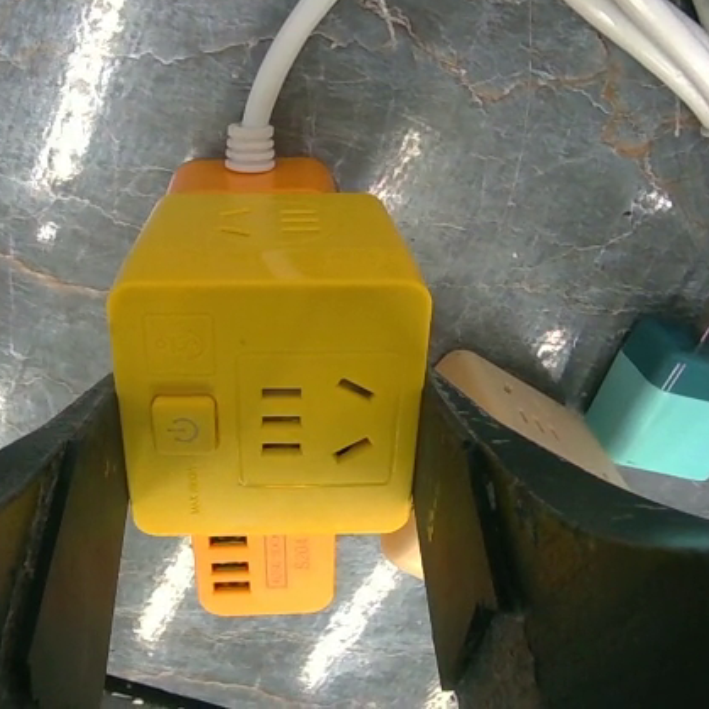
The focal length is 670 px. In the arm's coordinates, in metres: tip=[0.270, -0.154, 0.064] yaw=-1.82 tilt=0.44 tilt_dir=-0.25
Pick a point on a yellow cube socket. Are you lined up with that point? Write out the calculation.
Yellow cube socket: at (269, 312)
Going straight down, the gripper lands at: (274, 388)
Error right in the image ≈ 0.000 m
Error up in the image ≈ 0.029 m
Image right, in the arm's axes = (cos(yaw), sin(yaw)) = (cos(-1.82), sin(-1.82)) = (-0.247, -0.969)
Image up, in the arm's axes = (-sin(yaw), cos(yaw)) = (0.969, -0.247)
Move = error right × image right + error up × image up = 0.000 × (-0.247, -0.969) + 0.029 × (0.969, -0.247) = (0.028, -0.007) m
Target = tip + move = (0.270, -0.154) + (0.028, -0.007) = (0.298, -0.161) m
Length of the move = √(0.028² + (-0.007)²) = 0.029 m
Lined up (within 0.02 m)? 0.029 ≥ 0.02, so no
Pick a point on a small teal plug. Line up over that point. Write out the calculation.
Small teal plug: at (681, 396)
Going straight down, the gripper lands at: (274, 388)
Error right in the image ≈ 0.126 m
Error up in the image ≈ -0.033 m
Image right, in the arm's axes = (cos(yaw), sin(yaw)) = (cos(-1.82), sin(-1.82)) = (-0.247, -0.969)
Image up, in the arm's axes = (-sin(yaw), cos(yaw)) = (0.969, -0.247)
Move = error right × image right + error up × image up = 0.126 × (-0.247, -0.969) + (-0.033) × (0.969, -0.247) = (-0.063, -0.114) m
Target = tip + move = (0.270, -0.154) + (-0.063, -0.114) = (0.207, -0.268) m
Length of the move = √((-0.063)² + (-0.114)²) = 0.130 m
Already lined up (within 0.02 m)? 0.130 ≥ 0.02, so no
